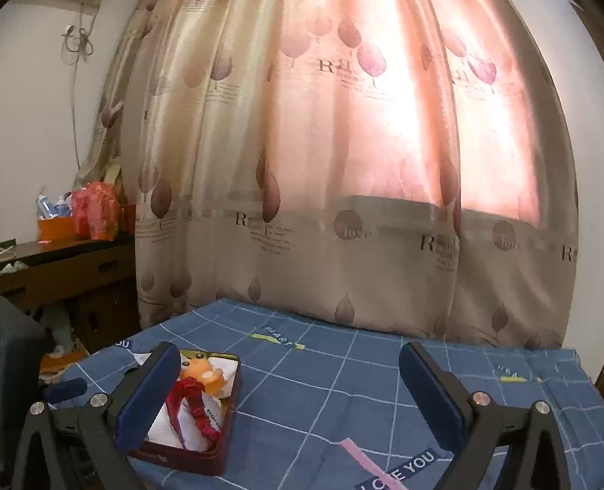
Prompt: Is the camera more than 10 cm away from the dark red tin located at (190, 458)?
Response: yep

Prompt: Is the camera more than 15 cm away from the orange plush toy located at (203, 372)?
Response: yep

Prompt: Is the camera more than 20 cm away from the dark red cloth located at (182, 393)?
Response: yep

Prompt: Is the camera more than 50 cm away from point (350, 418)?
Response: nope

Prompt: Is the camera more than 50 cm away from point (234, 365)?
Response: nope

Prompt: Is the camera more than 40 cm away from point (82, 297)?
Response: yep

